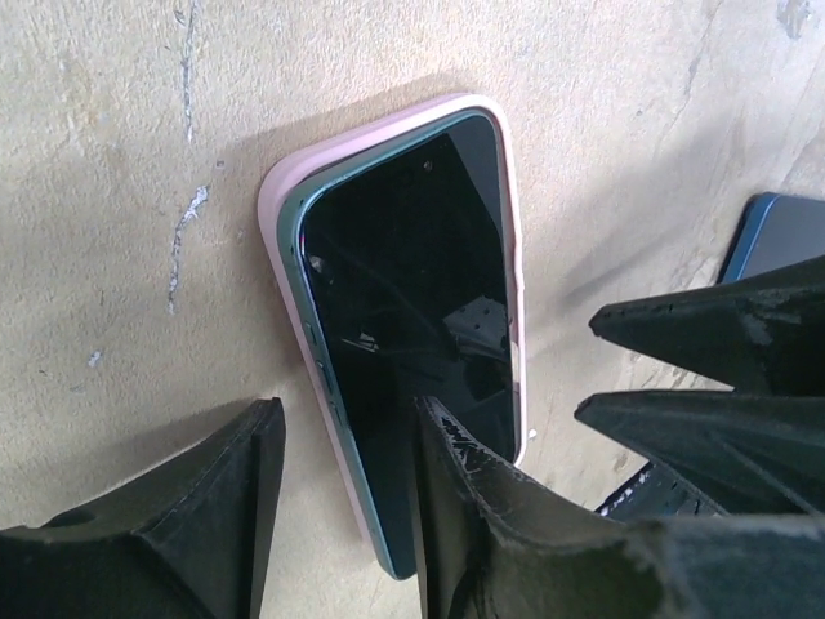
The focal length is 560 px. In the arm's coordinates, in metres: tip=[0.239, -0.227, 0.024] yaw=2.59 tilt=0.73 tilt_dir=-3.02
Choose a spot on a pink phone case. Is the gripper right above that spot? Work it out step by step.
Pink phone case: at (320, 155)
Going straight down, the gripper lands at: (336, 399)
Gap right in the picture ≈ -0.001 m
Gap up in the picture ≈ 0.064 m
Picture right, in the arm's axes = (cos(yaw), sin(yaw)) = (cos(2.59), sin(2.59)) = (-0.852, 0.524)
Picture up, in the arm's axes = (-sin(yaw), cos(yaw)) = (-0.524, -0.852)
Move = gap right × picture right + gap up × picture up = -0.001 × (-0.852, 0.524) + 0.064 × (-0.524, -0.852) = (-0.033, -0.055) m
New position = tip + move = (0.239, -0.227) + (-0.033, -0.055) = (0.206, -0.282) m
Length of the move = √((-0.033)² + (-0.055)²) = 0.064 m
Lined up (within 0.02 m)? 0.064 ≥ 0.02, so no
